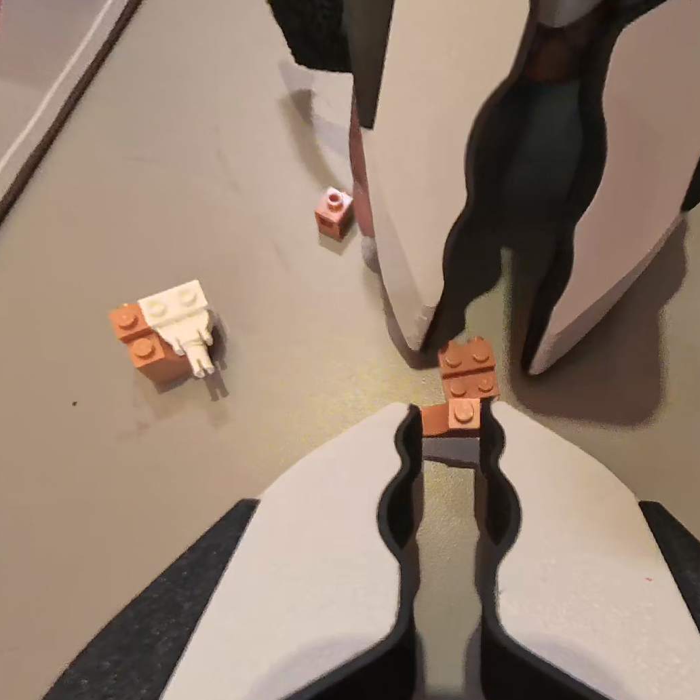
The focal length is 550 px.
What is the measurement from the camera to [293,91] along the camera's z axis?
20.7 cm

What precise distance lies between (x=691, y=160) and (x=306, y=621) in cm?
12.6

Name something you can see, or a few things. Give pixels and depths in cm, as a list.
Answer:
- grey tabletop (84, 509): 15.7 cm
- four-stud orange-brown plate (469, 367): 14.7 cm
- small orange-brown brick (458, 416): 13.1 cm

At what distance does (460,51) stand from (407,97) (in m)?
0.01

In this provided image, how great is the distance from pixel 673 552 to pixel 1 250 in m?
0.20

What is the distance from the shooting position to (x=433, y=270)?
140 millimetres

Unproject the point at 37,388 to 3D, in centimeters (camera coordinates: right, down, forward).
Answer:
(-8.4, 1.4, 17.2)

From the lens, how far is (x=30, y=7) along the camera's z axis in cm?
22.3

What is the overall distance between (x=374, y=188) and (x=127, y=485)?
0.334 ft

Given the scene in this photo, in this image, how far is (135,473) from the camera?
15.9 cm

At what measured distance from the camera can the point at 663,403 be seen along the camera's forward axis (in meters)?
0.15

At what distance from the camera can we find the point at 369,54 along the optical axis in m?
0.13

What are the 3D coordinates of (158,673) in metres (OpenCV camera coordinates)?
(-0.023, 0.039, 0.065)

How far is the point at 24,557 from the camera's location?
15.3 cm

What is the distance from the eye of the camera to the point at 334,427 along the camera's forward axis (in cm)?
15.9
